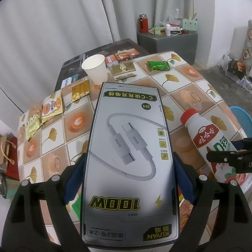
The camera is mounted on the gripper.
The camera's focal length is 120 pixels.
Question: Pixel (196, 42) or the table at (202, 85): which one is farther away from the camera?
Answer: pixel (196, 42)

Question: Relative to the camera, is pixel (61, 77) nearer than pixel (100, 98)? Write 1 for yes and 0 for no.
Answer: 0

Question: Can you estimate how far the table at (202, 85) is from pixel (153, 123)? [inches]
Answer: 11.5 inches

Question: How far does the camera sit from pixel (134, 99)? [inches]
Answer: 5.5 inches

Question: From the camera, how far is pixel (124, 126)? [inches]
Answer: 4.6 inches

